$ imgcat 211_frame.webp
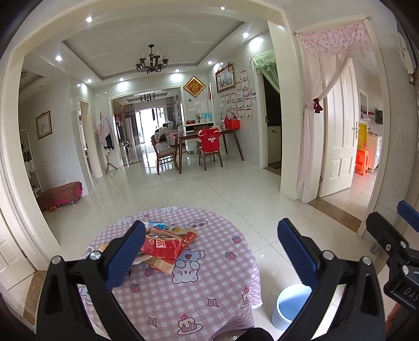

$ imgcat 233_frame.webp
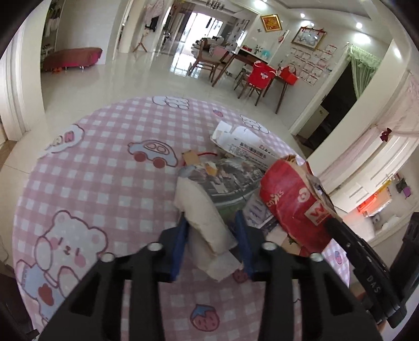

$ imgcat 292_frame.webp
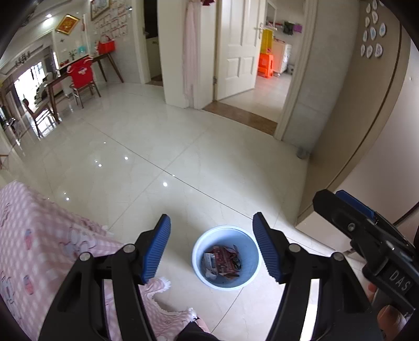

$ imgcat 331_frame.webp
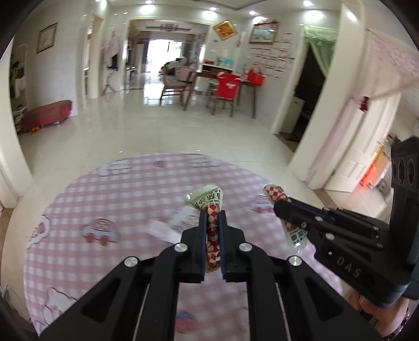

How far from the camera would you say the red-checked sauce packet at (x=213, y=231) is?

11 cm

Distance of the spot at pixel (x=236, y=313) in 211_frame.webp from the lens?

24 cm

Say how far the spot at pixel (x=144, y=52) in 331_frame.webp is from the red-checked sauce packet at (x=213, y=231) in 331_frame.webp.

533 cm

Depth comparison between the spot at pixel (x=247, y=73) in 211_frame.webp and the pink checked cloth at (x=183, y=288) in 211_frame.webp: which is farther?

The spot at pixel (x=247, y=73) in 211_frame.webp

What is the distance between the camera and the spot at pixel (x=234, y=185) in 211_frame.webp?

242 cm

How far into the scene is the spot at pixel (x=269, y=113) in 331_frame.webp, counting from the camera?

263 cm

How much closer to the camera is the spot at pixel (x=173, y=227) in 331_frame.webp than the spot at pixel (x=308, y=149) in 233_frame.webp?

225 cm

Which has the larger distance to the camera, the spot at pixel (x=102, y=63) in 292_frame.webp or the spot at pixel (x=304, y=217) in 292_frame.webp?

The spot at pixel (x=102, y=63) in 292_frame.webp

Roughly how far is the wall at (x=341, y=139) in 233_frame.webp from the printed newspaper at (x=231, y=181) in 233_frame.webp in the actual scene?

181 cm

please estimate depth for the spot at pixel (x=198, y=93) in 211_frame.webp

437 cm

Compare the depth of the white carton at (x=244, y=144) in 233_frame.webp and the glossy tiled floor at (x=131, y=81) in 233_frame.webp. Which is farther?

The glossy tiled floor

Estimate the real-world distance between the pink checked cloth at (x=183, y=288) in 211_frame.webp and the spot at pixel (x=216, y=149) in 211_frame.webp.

288 cm

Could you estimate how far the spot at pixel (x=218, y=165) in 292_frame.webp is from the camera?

109 cm

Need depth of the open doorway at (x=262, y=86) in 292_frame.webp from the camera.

213 cm

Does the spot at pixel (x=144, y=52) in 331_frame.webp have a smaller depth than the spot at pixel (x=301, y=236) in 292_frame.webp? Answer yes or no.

No

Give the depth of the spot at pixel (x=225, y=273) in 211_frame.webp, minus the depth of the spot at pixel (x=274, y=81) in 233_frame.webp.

-262 cm

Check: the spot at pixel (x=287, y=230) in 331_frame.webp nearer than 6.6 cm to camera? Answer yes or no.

No

